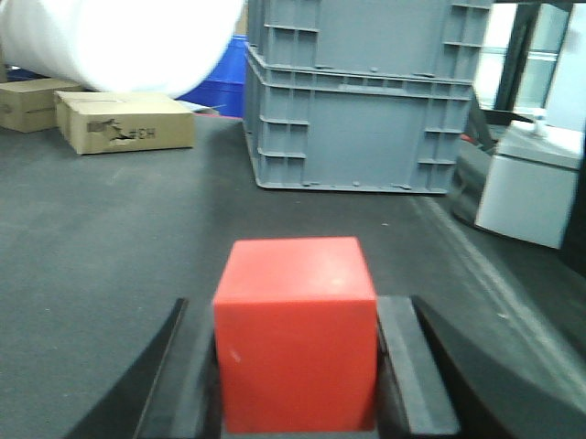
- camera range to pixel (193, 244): 0.652 meters
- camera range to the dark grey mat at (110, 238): 0.648 meters
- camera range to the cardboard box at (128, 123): 0.979 meters
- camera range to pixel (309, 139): 0.843 meters
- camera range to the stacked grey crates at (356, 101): 0.825 meters
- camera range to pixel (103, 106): 0.996 meters
